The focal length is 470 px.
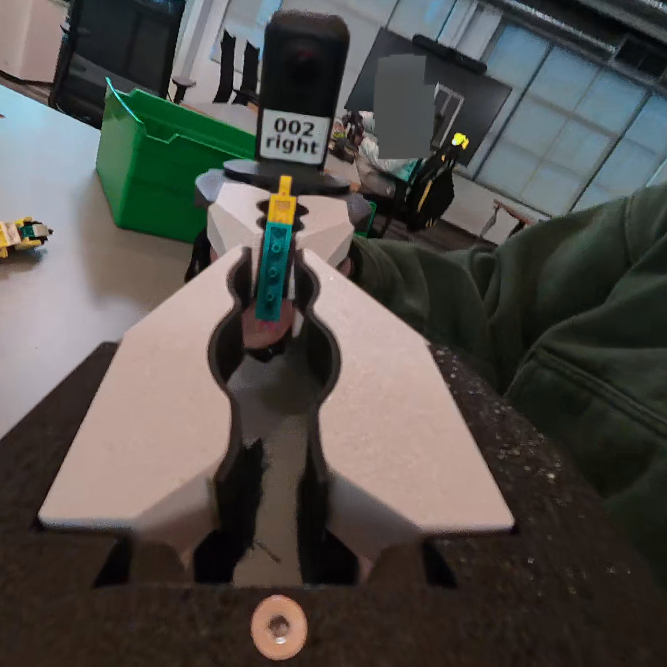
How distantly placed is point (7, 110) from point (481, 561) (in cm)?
76.6

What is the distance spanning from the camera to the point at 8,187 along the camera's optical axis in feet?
1.271

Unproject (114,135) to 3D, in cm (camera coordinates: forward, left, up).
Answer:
(45.1, 23.3, 20.8)

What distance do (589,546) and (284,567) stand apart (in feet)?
0.559

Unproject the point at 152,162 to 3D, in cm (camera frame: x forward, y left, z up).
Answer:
(39.1, 16.6, 15.4)

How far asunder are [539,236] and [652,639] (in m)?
0.386

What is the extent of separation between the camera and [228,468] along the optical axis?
0.071m

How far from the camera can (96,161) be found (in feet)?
1.707

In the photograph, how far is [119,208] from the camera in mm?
412

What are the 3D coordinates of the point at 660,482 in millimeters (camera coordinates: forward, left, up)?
(252, -149, -68)

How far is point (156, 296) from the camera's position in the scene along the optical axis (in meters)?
0.350

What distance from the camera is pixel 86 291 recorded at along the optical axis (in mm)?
309

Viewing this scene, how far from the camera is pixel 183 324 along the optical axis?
97mm

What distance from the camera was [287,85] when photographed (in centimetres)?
25.1

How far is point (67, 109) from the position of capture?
1.933 meters

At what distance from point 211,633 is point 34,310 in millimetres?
281
